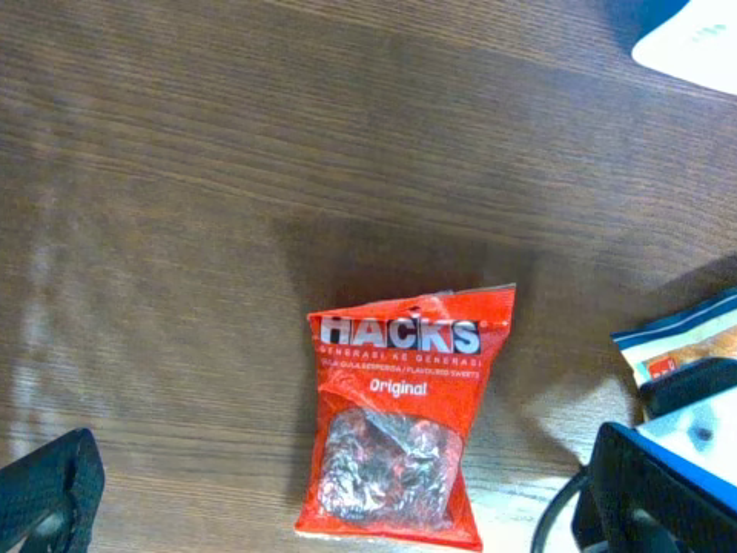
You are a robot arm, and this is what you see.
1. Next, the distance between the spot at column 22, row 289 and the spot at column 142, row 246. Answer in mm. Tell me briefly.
Just about 72mm.
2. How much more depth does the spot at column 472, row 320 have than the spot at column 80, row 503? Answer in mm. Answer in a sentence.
Depth difference is 190mm.
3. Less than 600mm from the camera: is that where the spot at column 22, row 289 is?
yes
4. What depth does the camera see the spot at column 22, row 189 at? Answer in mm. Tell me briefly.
Estimated at 266mm.
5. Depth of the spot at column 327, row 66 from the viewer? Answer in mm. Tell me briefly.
277mm or so.
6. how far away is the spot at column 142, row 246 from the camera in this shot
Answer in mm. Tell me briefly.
Roughly 279mm from the viewpoint.
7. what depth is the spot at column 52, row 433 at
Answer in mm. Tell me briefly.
287mm or so.
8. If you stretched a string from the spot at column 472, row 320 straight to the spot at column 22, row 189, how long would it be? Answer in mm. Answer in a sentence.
My estimate is 258mm.
